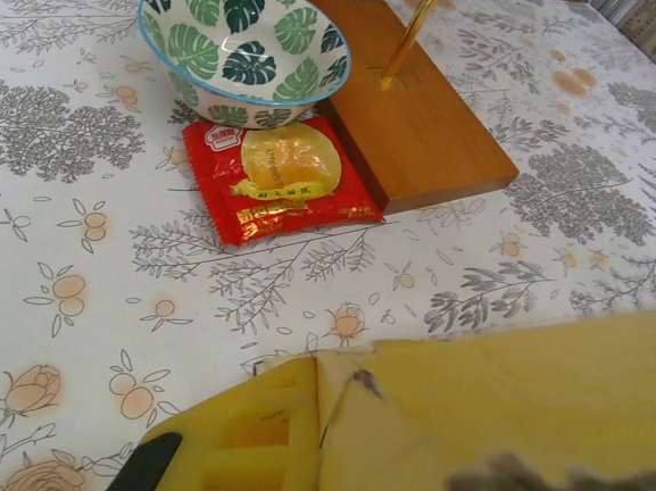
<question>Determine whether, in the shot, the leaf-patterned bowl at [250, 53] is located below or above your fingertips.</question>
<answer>In the shot, the leaf-patterned bowl at [250, 53] is above the fingertips.</answer>
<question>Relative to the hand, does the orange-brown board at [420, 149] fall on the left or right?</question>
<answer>Going by the photo, right.</answer>
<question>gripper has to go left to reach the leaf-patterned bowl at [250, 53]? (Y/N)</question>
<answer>Y</answer>
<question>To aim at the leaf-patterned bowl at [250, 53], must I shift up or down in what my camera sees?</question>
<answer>Shift up, then it points at the leaf-patterned bowl at [250, 53].</answer>
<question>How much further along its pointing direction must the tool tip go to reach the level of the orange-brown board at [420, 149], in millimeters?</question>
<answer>221 mm.</answer>
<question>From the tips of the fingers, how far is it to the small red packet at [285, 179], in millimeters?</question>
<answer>171 mm away.</answer>
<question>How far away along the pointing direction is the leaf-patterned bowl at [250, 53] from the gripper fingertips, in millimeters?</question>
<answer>Something like 258 mm.</answer>
